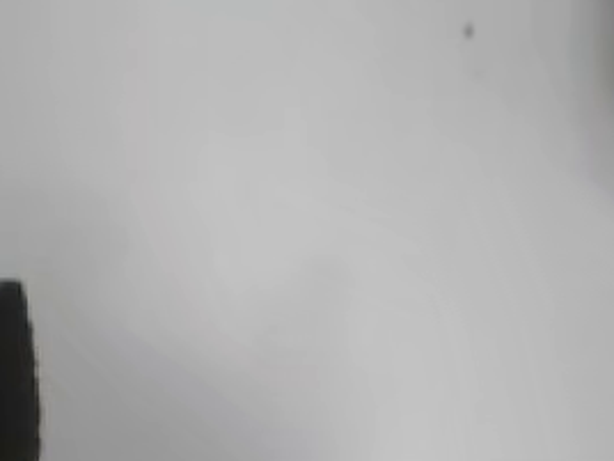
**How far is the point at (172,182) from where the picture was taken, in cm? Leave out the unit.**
34.2

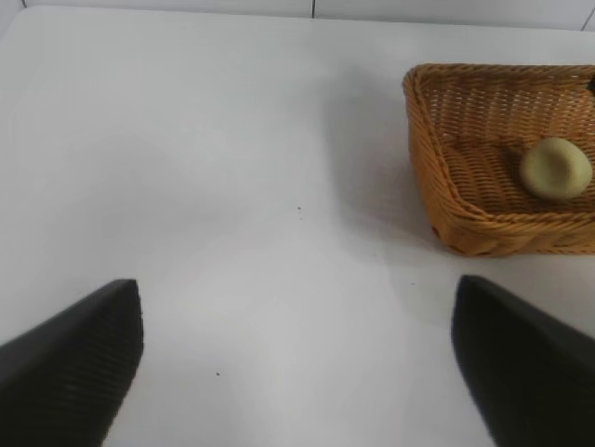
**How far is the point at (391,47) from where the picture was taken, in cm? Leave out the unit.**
63.7

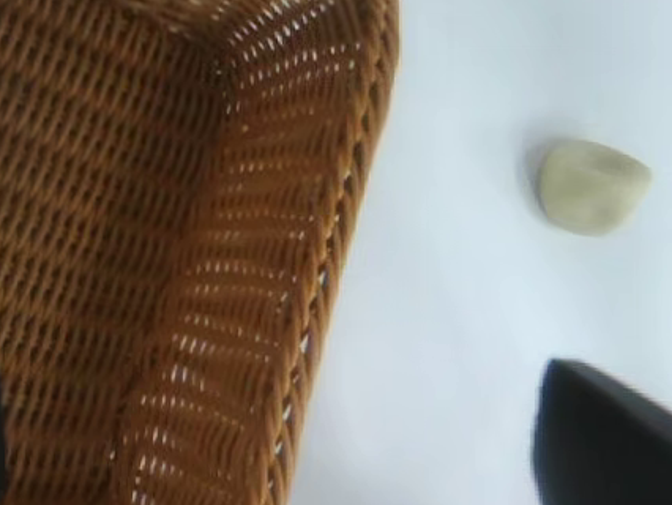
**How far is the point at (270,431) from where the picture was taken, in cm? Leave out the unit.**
26.6

